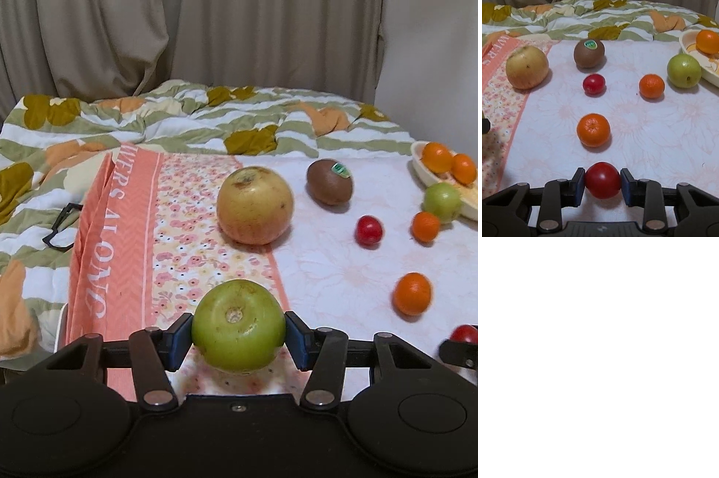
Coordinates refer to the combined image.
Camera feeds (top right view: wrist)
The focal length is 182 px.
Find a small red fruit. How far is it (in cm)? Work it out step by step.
Position in the image: (603, 180)
Endpoints: (591, 165), (614, 196)
Size in the image = √((614 − 591)² + (196 − 165)²) = 39 px
Real size ≈ 2.9 cm
Distance from the camera = focal length × real size / size in the image = 182 × 2.9 / 39 = 13.5 cm
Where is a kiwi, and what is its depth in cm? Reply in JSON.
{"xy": [589, 52], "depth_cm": 26.9}
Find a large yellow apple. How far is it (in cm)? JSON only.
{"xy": [527, 67], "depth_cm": 24.1}
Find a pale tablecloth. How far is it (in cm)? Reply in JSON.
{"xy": [684, 138], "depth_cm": 21.0}
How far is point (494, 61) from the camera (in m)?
0.35
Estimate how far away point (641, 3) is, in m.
0.98
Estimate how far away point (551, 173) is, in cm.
19.5
